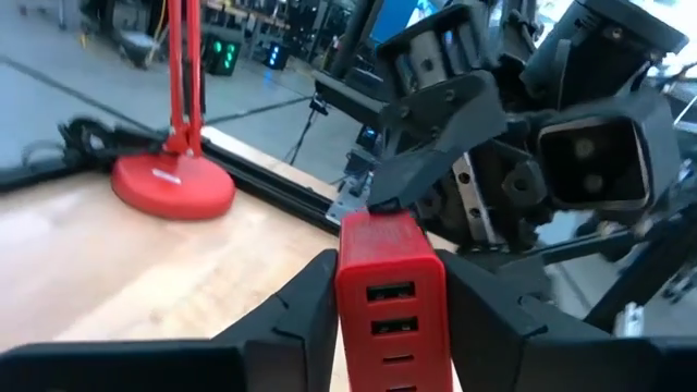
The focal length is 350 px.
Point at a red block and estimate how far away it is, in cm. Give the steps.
Pixel: (390, 276)
Edge pixels: (338, 306), (445, 299)
Apparent size = √((445 - 338)² + (306 - 299)²) = 107 px
True size ≈ 2.6 cm
Depth = focal length · true size / apparent size = 350 · 2.6 / 107 = 8.5 cm
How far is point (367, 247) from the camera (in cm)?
9.6
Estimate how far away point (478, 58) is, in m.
0.172
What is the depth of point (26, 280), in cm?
27.7
